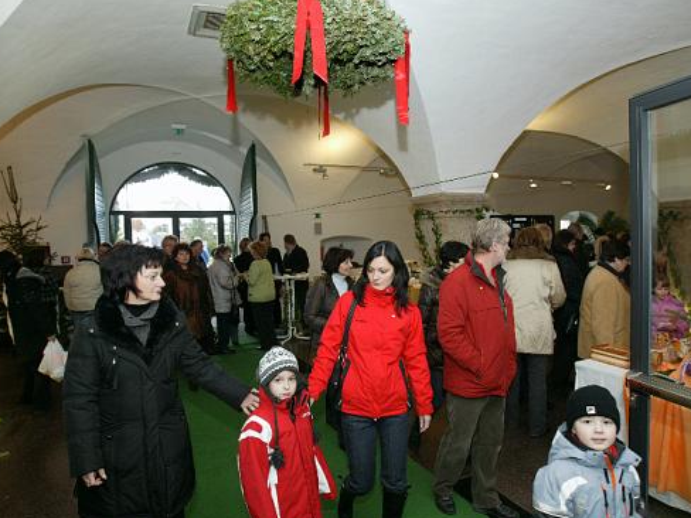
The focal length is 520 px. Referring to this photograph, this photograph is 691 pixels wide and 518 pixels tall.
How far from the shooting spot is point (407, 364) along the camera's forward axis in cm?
274

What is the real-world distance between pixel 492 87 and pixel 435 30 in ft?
4.10

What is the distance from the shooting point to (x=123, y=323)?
2.20 m

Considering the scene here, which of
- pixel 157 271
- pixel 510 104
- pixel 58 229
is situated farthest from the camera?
pixel 58 229

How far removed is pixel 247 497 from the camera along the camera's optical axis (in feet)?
6.93

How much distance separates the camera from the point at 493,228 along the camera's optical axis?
2912 millimetres

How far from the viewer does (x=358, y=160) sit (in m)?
12.7

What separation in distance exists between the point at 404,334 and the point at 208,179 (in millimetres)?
12424

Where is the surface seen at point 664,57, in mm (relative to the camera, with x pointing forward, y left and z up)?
(6218, -3950, 2493)

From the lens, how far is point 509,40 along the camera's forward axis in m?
5.41

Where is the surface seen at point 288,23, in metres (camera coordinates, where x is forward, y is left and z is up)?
(2.95, 0.32, 1.32)

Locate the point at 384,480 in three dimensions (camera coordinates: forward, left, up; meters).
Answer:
(2.60, -0.20, -1.12)

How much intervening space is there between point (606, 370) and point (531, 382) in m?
1.06

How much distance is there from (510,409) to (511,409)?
12mm

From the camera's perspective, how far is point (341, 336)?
8.86 ft

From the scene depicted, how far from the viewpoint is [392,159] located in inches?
296

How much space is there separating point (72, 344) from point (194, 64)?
5714mm

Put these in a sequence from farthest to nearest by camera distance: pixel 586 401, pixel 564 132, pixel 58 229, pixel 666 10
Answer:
pixel 58 229 → pixel 564 132 → pixel 666 10 → pixel 586 401

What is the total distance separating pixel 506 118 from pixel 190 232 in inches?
392

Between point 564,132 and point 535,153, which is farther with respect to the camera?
point 535,153

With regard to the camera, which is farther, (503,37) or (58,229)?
(58,229)

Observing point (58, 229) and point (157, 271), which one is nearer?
point (157, 271)

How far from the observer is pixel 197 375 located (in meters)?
2.44
